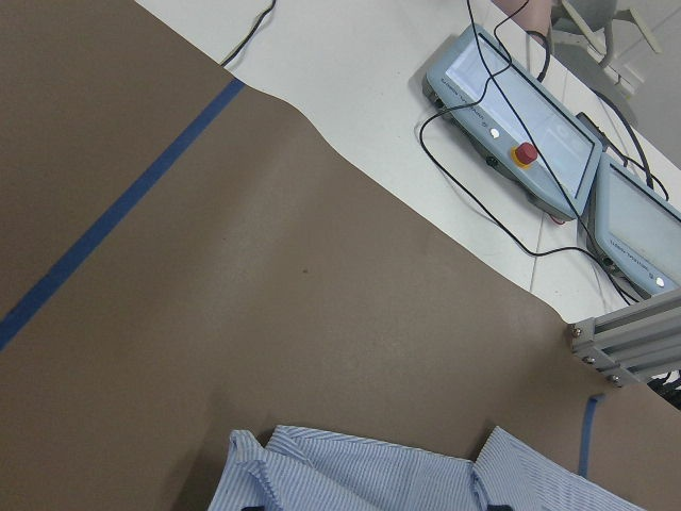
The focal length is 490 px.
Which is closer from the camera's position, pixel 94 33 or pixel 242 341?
pixel 242 341

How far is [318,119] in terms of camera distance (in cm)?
56.9

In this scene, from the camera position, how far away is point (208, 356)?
290 mm

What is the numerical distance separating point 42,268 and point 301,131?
0.703 ft

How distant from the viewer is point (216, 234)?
1.070ft

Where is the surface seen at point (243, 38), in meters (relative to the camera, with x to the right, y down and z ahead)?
(-0.111, -0.249, 0.561)

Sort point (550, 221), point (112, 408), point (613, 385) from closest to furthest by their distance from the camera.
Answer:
point (112, 408) → point (613, 385) → point (550, 221)

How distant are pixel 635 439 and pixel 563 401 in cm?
9.3

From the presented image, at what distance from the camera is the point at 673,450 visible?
46.6 cm

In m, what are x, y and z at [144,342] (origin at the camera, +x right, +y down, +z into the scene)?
(-0.110, 0.047, 0.276)

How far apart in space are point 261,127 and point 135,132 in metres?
0.093

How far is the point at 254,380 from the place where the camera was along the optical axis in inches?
11.72

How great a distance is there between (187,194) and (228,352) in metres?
0.109

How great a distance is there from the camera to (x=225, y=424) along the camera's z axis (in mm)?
279

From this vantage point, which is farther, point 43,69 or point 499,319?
point 499,319

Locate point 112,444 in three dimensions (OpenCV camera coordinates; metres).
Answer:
(-0.115, 0.093, 0.248)

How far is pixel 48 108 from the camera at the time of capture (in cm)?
30.5

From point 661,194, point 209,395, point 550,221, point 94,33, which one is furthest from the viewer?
point 661,194

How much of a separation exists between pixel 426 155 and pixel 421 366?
0.350 metres

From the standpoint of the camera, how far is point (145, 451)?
25.4 centimetres

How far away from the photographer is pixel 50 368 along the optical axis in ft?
0.815

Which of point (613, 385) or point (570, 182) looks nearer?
point (613, 385)

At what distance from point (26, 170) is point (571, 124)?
2.567 feet
